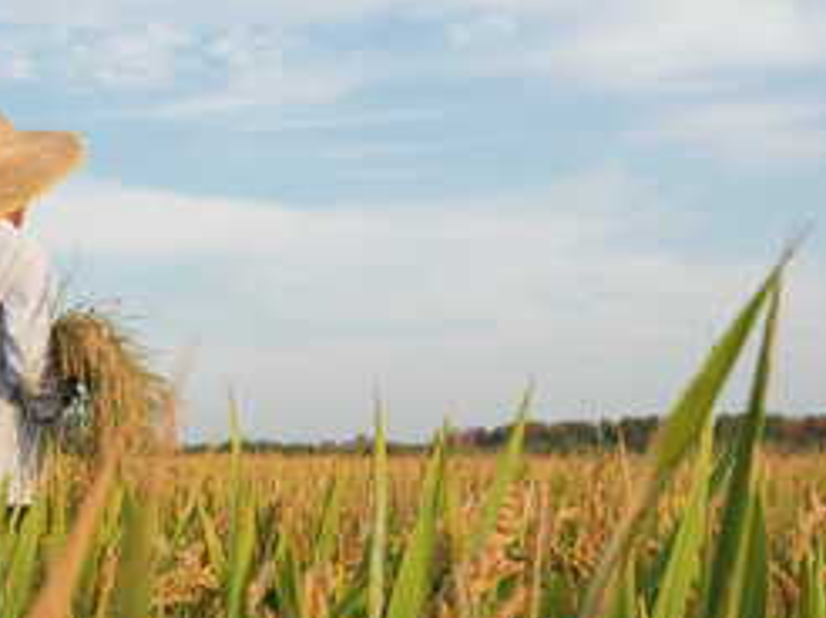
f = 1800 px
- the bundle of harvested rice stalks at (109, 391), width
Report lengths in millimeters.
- 237 mm.
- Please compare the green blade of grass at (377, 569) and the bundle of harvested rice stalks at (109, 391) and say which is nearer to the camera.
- The green blade of grass.
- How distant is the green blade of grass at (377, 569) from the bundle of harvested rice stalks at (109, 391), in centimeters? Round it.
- 220 cm.
